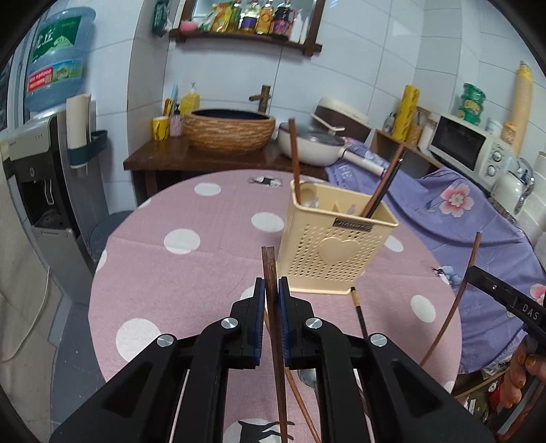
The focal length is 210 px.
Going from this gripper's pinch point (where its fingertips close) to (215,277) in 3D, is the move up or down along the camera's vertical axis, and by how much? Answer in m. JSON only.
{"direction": "down", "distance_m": 0.042}

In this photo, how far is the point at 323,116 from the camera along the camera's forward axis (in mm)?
894

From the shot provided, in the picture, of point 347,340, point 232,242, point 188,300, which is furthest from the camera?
point 232,242

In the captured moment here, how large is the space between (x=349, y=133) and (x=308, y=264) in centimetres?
87.1

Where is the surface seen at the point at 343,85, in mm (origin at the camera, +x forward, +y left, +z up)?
(948, -404, 825)

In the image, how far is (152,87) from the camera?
0.680 meters

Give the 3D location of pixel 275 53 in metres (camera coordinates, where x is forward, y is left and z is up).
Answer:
(0.802, -0.016, 0.910)

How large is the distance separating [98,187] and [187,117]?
1.623 feet

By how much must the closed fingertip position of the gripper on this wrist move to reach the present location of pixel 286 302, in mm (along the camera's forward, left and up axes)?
(-38, -7, 1)

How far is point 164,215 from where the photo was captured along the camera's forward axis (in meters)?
0.410

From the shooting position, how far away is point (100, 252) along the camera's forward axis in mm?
575

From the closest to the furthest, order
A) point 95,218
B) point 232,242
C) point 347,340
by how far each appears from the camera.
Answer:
point 347,340
point 232,242
point 95,218

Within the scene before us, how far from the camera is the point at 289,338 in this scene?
7.1 centimetres

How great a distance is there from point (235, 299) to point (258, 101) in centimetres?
102.2

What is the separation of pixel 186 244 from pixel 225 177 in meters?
0.293

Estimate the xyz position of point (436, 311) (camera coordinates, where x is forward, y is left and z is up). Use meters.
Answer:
(0.314, -0.343, -0.173)

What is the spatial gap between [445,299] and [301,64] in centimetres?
118.6

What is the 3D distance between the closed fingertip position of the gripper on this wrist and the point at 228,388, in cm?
16.9

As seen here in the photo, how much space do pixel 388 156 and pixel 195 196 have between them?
1.326 m

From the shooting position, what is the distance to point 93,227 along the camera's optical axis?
65.0 cm

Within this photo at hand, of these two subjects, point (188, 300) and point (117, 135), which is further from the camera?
point (117, 135)

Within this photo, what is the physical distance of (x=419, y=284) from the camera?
373mm

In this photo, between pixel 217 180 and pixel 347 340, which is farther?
pixel 217 180

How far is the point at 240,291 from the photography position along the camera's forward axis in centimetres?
30.4

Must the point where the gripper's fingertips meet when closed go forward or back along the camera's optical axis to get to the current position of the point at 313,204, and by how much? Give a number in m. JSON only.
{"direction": "forward", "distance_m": 0.160}

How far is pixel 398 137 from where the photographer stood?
99.8 centimetres

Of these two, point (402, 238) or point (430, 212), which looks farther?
point (430, 212)
